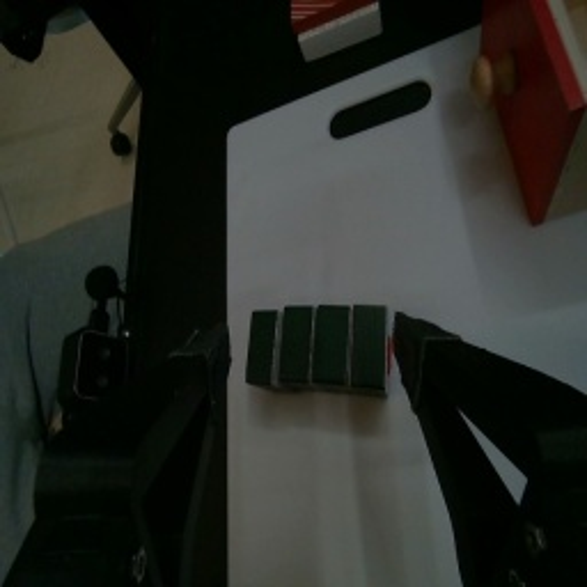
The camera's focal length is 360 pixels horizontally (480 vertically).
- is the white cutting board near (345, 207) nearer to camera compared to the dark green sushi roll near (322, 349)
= No
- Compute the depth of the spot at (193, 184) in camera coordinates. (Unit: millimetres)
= 315
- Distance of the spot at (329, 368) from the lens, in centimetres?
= 20.3
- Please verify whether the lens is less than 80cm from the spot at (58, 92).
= No
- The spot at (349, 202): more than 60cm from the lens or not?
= No
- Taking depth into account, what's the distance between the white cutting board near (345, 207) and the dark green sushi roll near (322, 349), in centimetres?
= 9.0
